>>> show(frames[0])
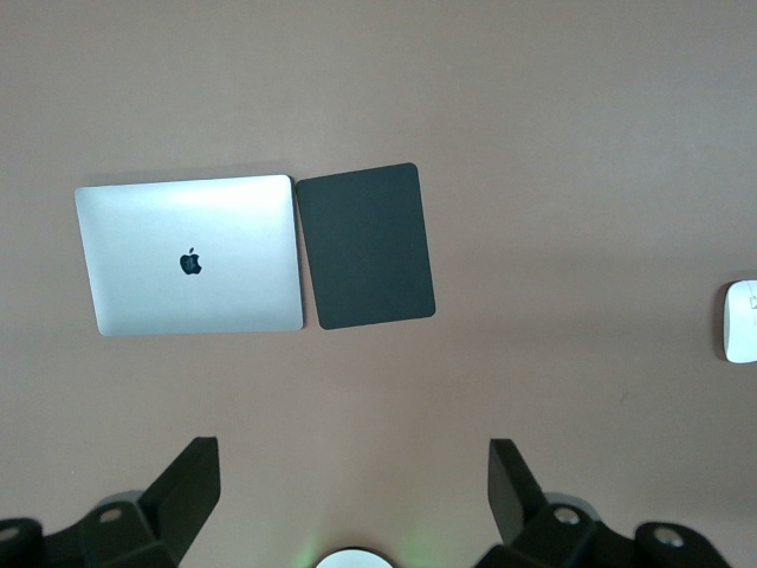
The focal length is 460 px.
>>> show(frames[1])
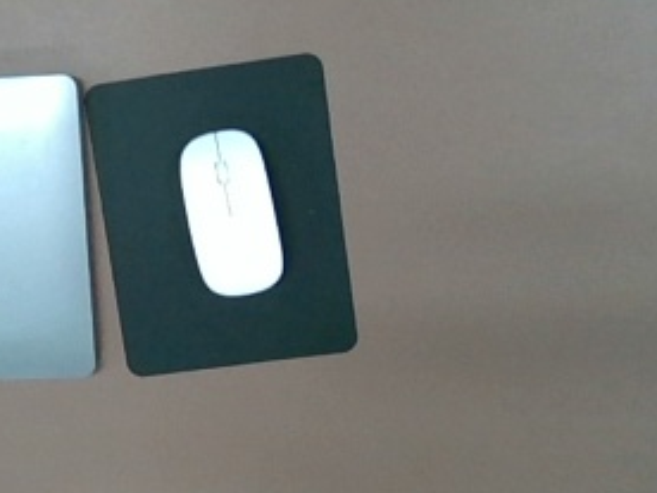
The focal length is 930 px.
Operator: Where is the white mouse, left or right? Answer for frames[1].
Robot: Left.
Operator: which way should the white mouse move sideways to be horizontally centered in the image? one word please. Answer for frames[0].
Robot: Left.
